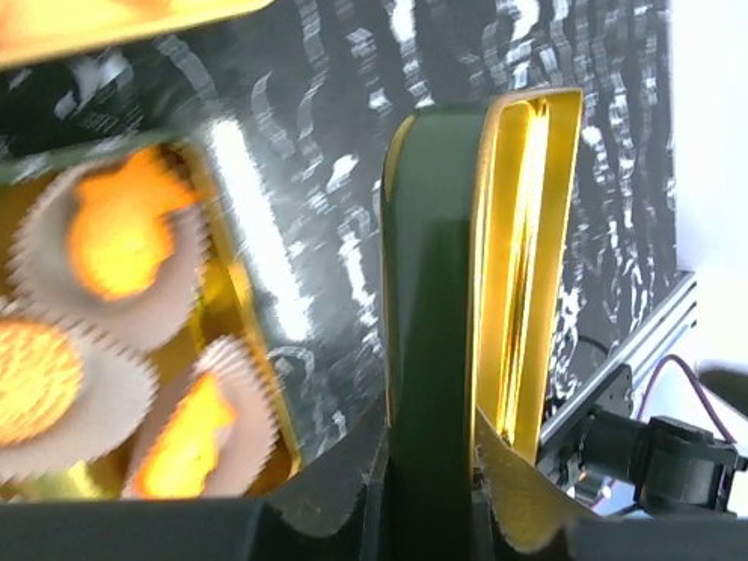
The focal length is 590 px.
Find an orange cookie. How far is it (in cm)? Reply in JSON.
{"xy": [18, 368], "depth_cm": 21.3}
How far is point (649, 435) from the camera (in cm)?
53.5
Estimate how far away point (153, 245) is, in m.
0.238
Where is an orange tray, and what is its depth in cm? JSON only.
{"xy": [65, 9], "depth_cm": 22.1}
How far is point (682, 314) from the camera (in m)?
0.765
